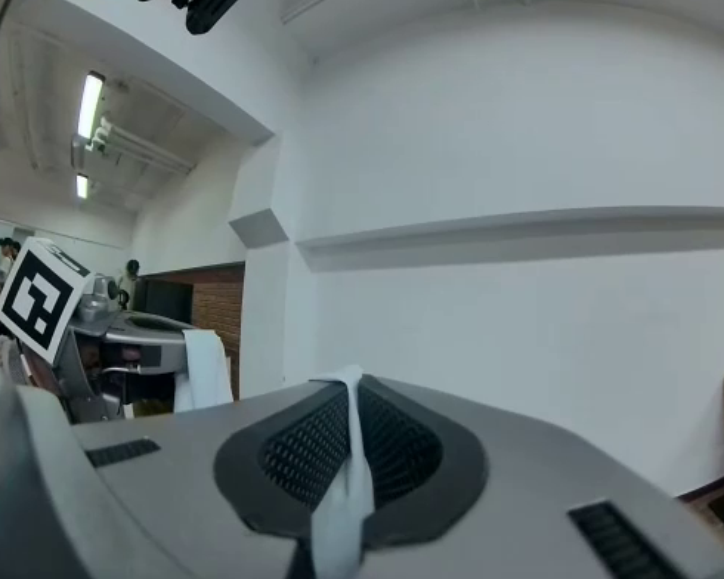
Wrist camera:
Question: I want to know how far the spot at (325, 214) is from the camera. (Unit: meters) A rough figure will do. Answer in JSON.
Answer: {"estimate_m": 1.04}

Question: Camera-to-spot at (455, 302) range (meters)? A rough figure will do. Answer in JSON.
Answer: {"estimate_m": 0.81}

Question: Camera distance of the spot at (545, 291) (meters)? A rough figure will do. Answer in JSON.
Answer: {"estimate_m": 0.66}

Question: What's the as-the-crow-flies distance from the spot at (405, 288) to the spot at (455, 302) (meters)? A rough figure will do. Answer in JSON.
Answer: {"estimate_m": 0.21}

